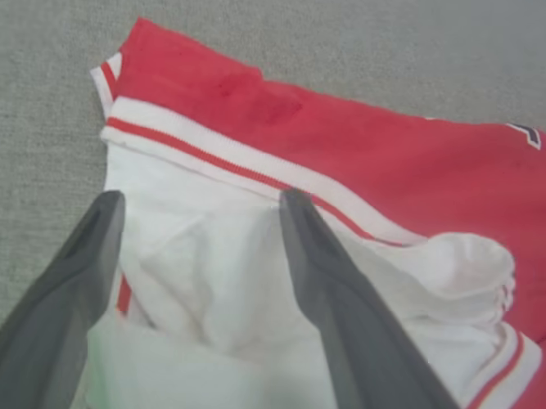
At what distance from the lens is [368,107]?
0.194 m

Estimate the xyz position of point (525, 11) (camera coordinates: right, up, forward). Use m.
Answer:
(0.217, 0.168, 0.360)

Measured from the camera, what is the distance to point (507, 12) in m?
0.344

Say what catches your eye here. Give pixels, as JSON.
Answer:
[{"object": "sleeve", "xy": [202, 277]}]

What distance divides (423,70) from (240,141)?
5.72 inches

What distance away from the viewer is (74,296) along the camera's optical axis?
69 millimetres

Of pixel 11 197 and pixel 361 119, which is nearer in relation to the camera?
pixel 11 197

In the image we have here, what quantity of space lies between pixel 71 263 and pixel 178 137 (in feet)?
0.280

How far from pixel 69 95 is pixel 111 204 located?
88mm

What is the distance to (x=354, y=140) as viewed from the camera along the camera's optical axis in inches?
7.24

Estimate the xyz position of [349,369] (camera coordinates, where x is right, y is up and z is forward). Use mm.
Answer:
(12, -26, 69)

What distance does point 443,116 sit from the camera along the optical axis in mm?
230

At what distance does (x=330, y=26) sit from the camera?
0.239 metres

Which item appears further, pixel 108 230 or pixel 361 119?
pixel 361 119

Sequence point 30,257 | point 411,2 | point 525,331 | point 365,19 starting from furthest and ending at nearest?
point 411,2 → point 365,19 → point 525,331 → point 30,257

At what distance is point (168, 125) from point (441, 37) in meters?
0.216

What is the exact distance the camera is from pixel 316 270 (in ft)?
0.273

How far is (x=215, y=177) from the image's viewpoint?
15.1 centimetres
